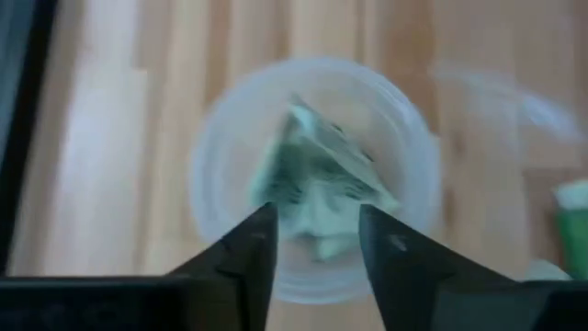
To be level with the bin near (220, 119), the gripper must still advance 4 in.
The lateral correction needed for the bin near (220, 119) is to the left.
